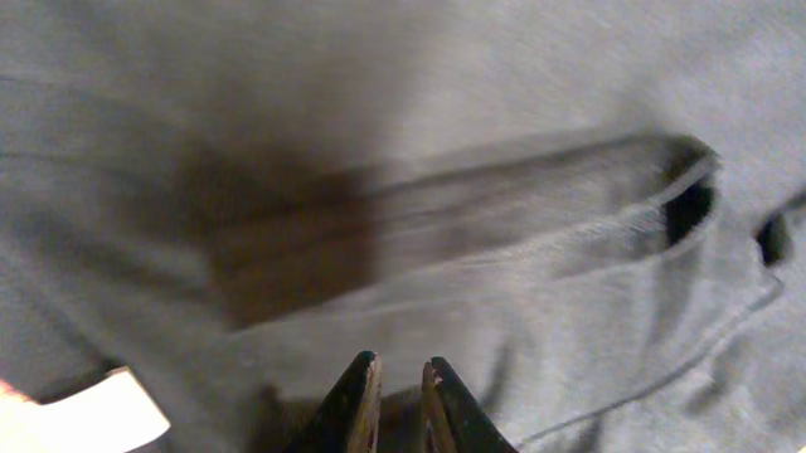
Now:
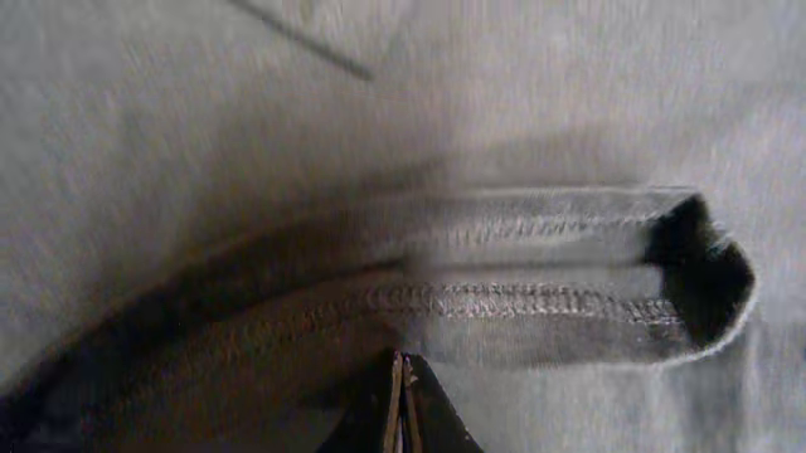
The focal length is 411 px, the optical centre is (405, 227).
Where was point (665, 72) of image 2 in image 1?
out of view
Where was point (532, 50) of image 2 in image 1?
out of view
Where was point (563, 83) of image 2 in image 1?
out of view
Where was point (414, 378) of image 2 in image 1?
on the gripper
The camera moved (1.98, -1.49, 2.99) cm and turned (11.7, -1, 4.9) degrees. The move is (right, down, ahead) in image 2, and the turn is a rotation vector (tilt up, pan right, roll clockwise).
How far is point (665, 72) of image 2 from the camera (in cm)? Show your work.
Match in image 1: out of view, so can't triangulate
Estimated depth: about 11.7 cm
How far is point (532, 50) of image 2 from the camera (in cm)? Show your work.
Match in image 1: out of view, so can't triangulate
Estimated depth: about 11.4 cm
